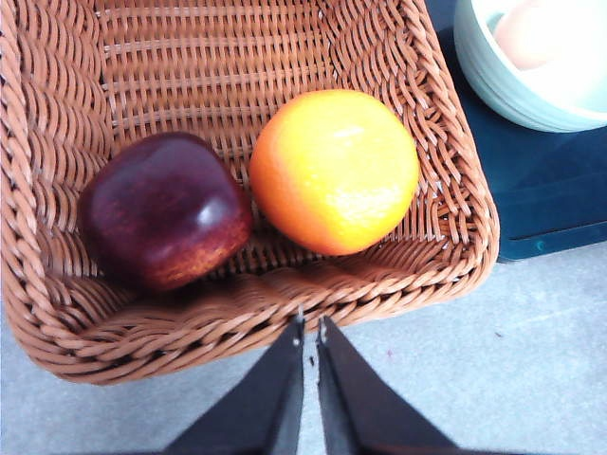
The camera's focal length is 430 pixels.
the egg camera depth (mm) = 304
the apple width across (mm) = 58
the orange width estimate (mm) = 72
camera-nearest of the woven wicker basket and the apple = apple
